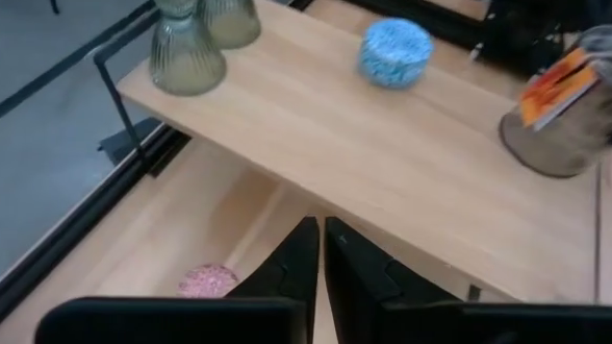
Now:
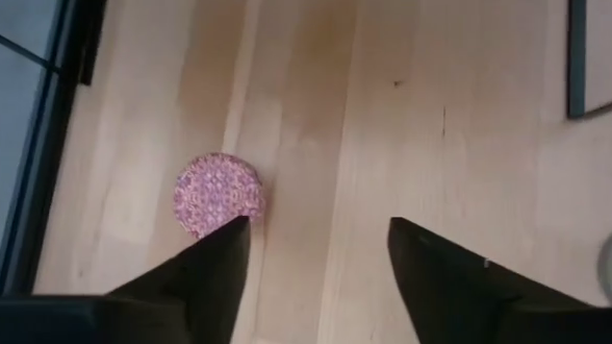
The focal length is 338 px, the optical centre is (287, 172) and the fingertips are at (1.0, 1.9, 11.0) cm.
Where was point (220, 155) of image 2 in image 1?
[225, 269]
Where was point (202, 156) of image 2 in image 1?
[213, 265]
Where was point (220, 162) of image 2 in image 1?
[223, 274]
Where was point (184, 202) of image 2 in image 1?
[186, 291]
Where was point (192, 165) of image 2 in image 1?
[203, 267]
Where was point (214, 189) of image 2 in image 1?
[211, 291]
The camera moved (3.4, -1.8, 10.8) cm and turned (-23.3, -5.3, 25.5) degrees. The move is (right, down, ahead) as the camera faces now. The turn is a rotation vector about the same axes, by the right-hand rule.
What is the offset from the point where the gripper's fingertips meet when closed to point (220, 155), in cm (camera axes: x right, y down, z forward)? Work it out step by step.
Same point in image 1: (225, 269)
Lens distortion: small
Corrected for the turn = (225, 269) rotated by (23.3, 5.3, -25.5) degrees = (274, 142)
Shift in x = 274 - 220 = 54 px
Pixels from centre = 274 - 287 = -13 px
Depth = (focal length × move right - pixels from centre × move ahead) / shift = (338 × 3.4 - (-13) × 10.8) / 54 = (1149.2 - (-140.4)) / 54 = 1289.6 / 54 = 23.9 cm
Right of the camera = (x - centre x) × depth / focal length = (220 - 287) × 23.9 / 338 = -4.7 cm
Down from the camera = (y - centre y) × depth / focal length = (155 - 172) × 23.9 / 338 = -1.2 cm
From the fingertips = (right, down, depth) - fingertips = (-4.7, -1.2, 23.9) - (1.0, 1.9, 11.0) = (-5.7, -3.1, 12.9) cm
Between the fingers? no
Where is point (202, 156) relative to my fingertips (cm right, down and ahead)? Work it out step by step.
Same point in image 1: (213, 265)
Lens distortion: small
Corrected for the turn = (213, 265) rotated by (23.3, 5.3, -25.5) degrees = (262, 144)
Shift in x = 262 - 202 = 60 px
Pixels from centre = 262 - 287 = -25 px
Depth = (focal length × move right - pixels from centre × move ahead) / shift = (338 × 3.4 - (-25) × 10.8) / 60 = (1149.2 - (-270)) / 60 = 1419.2 / 60 = 23.7 cm
Right of the camera = (x - centre x) × depth / focal length = (202 - 287) × 23.7 / 338 = -6.0 cm
Down from the camera = (y - centre y) × depth / focal length = (156 - 172) × 23.7 / 338 = -1.1 cm
From the fingertips = (right, down, depth) - fingertips = (-6.0, -1.1, 23.7) - (1.0, 1.9, 11.0) = (-7.0, -3.0, 12.7) cm
Between the fingers? no
